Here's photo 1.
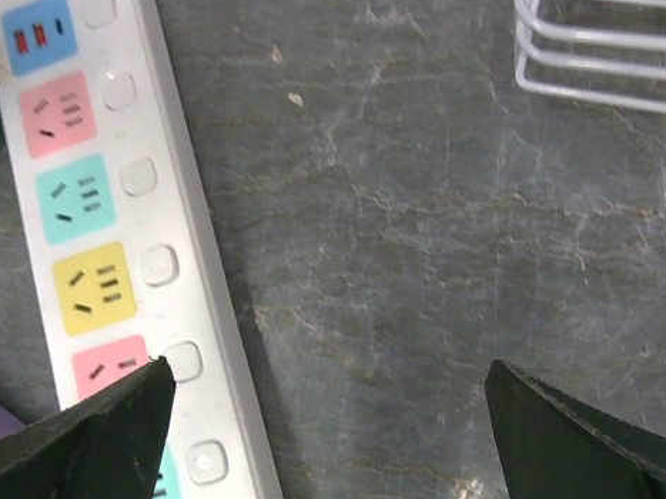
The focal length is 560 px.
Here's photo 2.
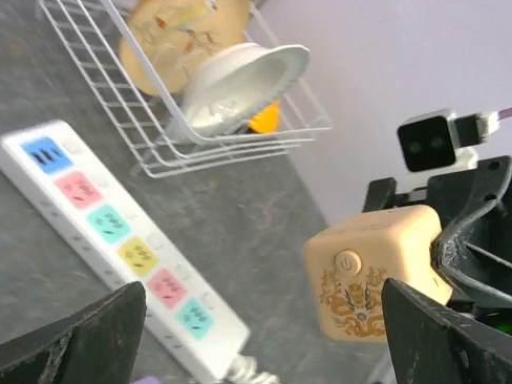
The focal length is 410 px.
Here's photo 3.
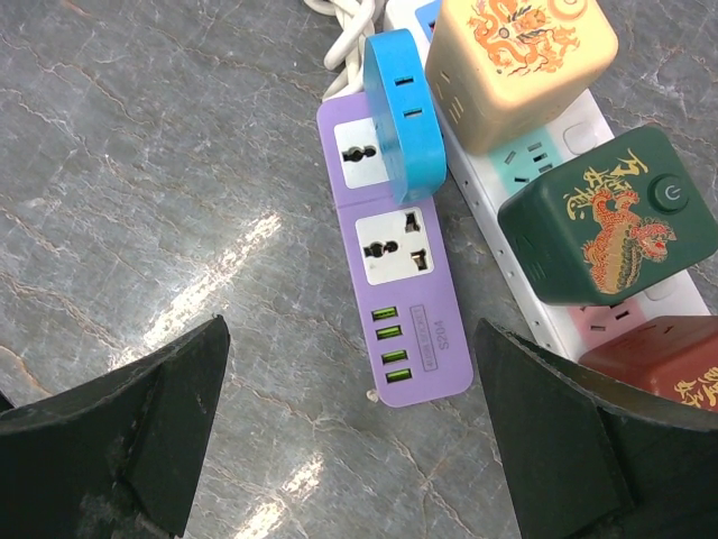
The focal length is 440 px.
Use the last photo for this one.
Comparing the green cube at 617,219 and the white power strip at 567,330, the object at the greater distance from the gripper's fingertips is the white power strip.
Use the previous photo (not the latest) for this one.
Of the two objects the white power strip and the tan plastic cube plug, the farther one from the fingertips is the white power strip.
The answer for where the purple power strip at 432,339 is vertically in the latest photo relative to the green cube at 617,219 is down.
